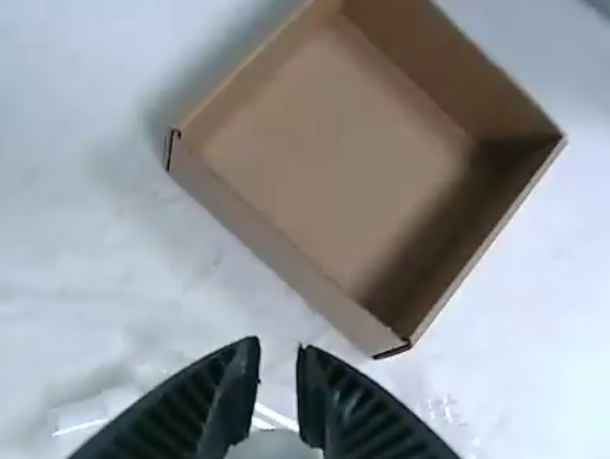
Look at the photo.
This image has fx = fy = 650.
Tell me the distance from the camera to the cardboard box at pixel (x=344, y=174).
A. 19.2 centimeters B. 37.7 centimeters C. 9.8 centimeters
B
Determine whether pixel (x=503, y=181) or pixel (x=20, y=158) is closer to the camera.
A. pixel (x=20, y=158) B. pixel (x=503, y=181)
A
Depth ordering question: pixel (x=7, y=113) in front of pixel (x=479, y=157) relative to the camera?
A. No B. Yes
B
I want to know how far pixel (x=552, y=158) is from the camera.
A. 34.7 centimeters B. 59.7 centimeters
A
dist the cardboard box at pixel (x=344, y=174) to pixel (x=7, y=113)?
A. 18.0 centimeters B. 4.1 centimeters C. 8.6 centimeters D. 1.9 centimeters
A
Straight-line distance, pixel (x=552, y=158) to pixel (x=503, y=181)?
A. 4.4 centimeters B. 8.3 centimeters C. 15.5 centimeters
A
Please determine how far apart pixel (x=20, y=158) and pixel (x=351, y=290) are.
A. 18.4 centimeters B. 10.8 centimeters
A
